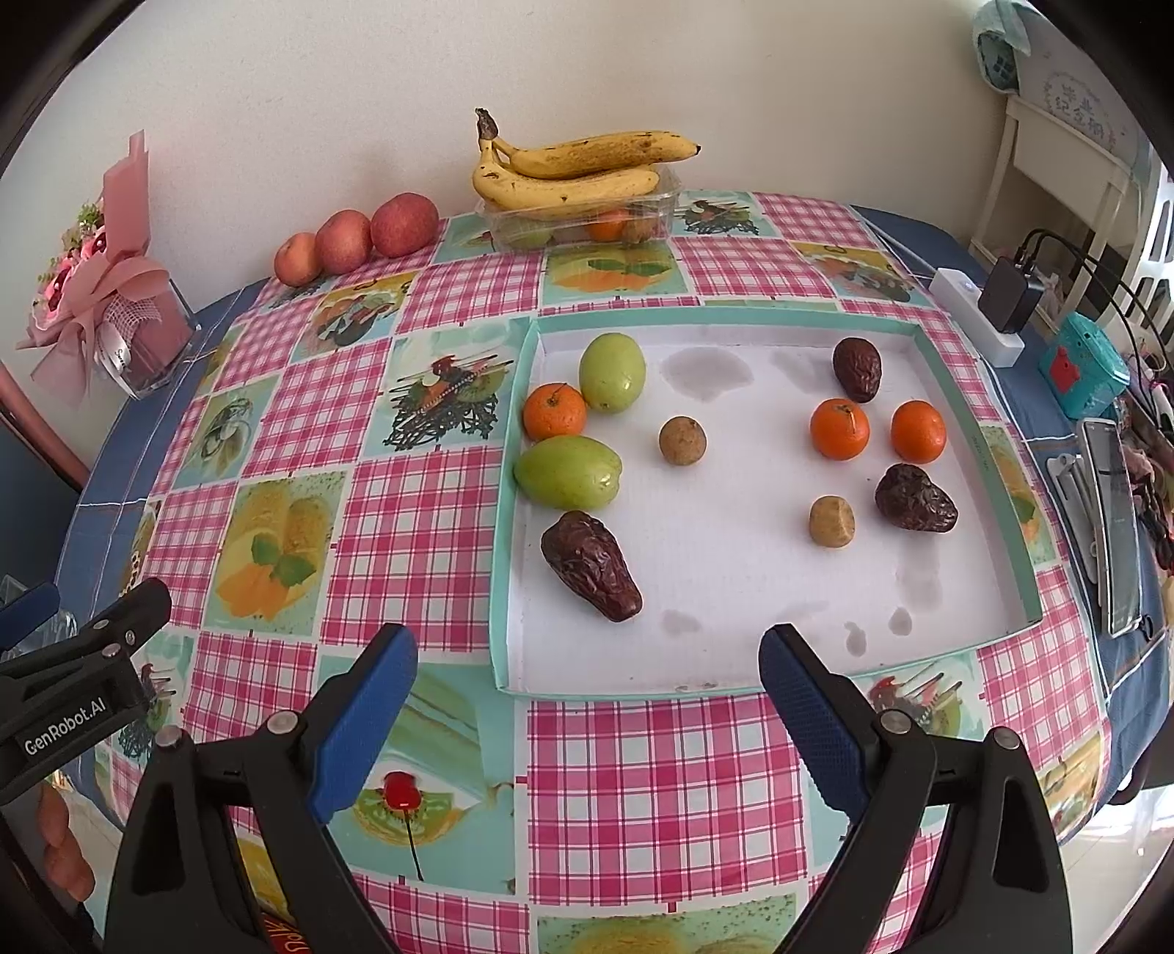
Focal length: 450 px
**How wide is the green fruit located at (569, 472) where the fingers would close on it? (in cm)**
roughly 3.7 cm

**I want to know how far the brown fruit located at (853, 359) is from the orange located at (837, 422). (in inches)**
roughly 2.5 in

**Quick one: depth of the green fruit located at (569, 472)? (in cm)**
Close to 21.3 cm.

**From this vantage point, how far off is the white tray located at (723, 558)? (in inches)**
Estimated at 8.4 in.

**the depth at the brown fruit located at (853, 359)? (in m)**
It's 0.239 m away.

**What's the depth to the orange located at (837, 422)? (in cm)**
Its depth is about 21.3 cm.

